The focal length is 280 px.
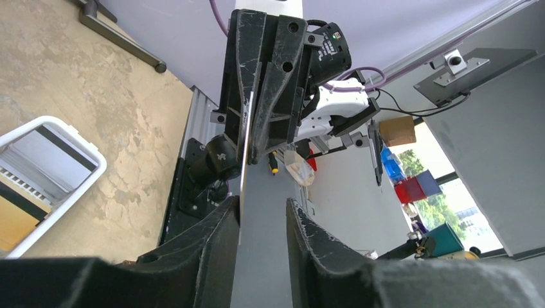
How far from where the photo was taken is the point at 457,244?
2158 mm

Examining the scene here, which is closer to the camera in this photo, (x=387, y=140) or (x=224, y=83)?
(x=224, y=83)

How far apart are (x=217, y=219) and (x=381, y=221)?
2677mm

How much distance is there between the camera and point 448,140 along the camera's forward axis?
277.8 centimetres

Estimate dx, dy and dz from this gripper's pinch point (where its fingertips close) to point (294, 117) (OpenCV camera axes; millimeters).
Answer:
(23, -58, 87)

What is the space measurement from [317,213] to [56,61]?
2.756 metres

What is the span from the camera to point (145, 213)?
0.483m

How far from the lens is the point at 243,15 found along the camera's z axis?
211 millimetres

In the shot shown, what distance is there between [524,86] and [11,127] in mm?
3556

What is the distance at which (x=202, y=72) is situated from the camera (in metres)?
0.760

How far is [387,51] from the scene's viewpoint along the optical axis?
0.751 metres

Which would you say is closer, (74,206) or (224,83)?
(224,83)

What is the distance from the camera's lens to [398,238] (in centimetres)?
238.3

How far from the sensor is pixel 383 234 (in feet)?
8.087

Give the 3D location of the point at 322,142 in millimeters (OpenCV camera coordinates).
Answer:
(252, -76, 1535)

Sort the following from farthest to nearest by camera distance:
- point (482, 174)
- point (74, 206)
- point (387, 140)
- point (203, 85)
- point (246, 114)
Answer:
point (387, 140) → point (482, 174) → point (203, 85) → point (74, 206) → point (246, 114)

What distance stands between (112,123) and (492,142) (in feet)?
10.063

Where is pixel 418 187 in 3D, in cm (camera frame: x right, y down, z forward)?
(131.5, 28.6, 255.8)

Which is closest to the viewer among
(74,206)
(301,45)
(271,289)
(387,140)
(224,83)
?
(301,45)

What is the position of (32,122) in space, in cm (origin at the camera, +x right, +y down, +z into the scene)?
(-31.9, -4.5, 35.7)

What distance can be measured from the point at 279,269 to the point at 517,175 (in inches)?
100.98

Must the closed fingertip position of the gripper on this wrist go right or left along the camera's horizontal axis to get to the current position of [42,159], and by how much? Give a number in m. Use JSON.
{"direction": "left", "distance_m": 0.295}

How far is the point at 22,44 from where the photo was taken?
1.425ft

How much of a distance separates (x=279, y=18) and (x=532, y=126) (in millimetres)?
3149

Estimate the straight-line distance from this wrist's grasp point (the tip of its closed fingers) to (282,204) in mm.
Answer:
779

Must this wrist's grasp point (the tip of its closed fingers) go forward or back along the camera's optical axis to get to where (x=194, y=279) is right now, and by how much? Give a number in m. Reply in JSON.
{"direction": "back", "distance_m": 0.089}
